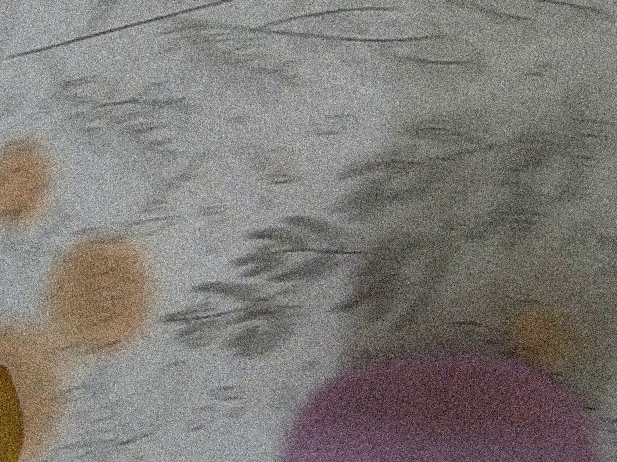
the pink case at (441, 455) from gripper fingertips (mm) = 41
